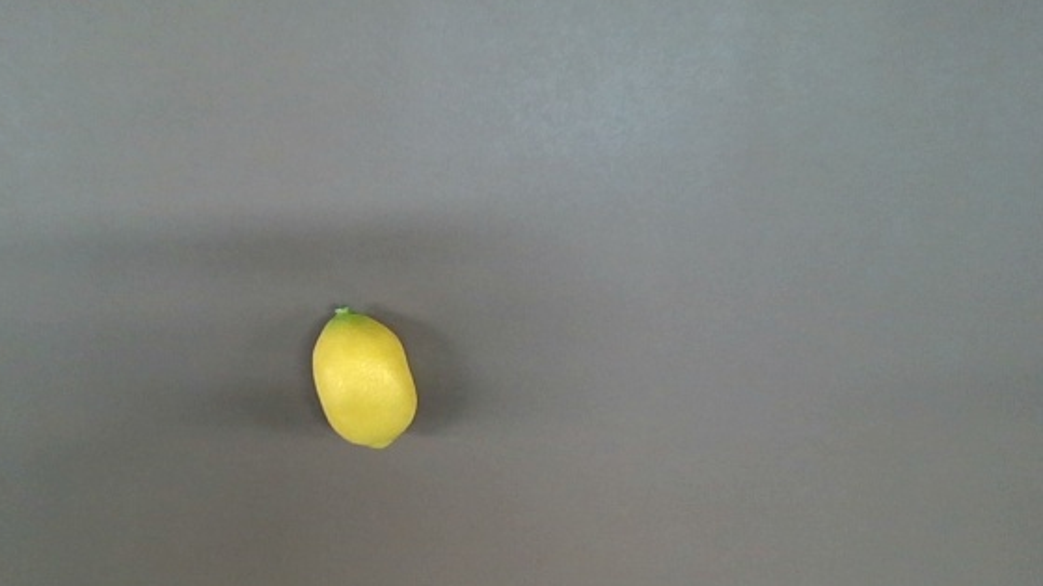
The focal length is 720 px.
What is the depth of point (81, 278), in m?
0.478
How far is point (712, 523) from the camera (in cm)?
52.3
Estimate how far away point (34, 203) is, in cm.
46.3
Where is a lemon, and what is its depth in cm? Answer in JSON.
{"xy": [362, 367], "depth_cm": 44.4}
